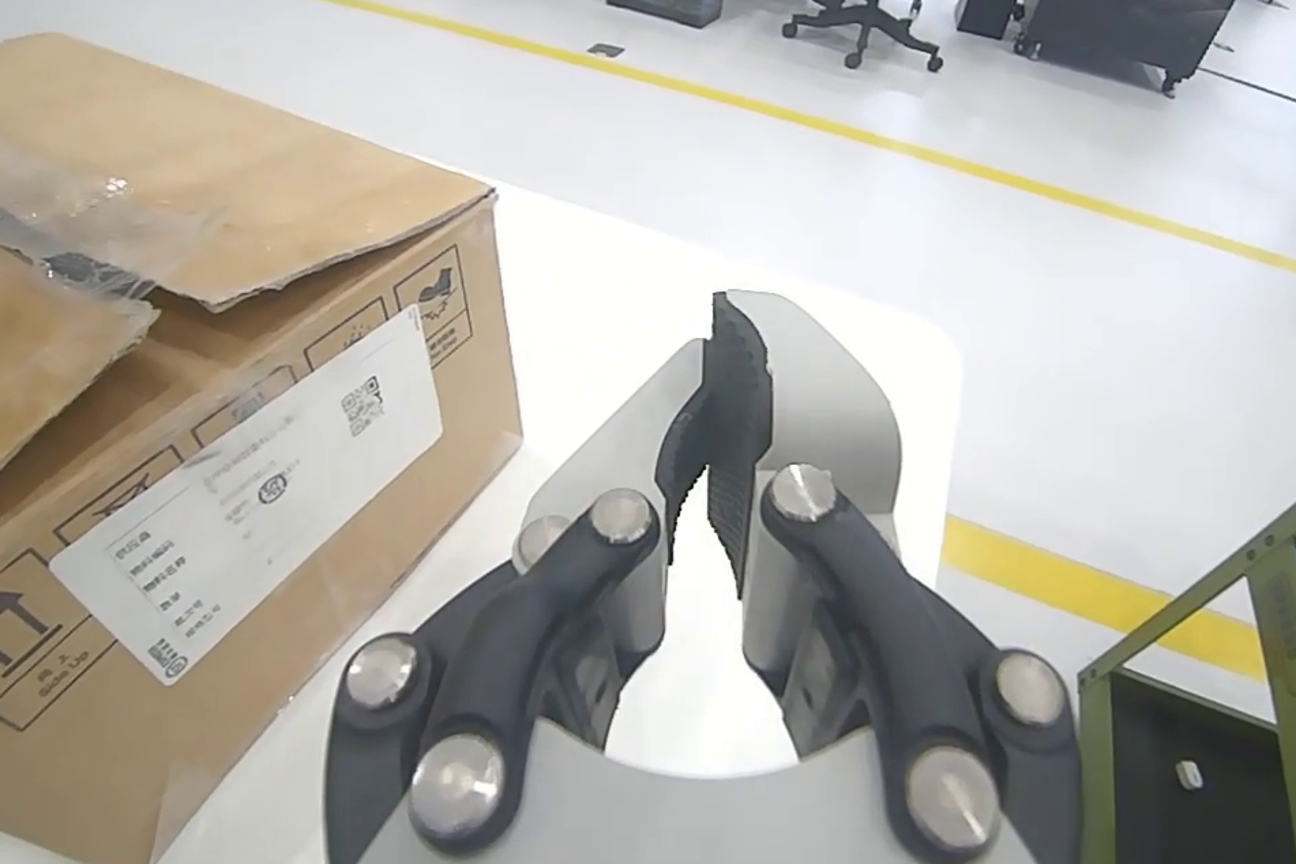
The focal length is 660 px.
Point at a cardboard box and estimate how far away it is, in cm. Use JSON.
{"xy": [311, 382], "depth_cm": 20.9}
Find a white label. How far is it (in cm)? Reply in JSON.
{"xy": [183, 562], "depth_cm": 18.8}
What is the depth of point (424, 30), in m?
2.358
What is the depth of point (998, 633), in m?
0.977
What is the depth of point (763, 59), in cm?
251.7
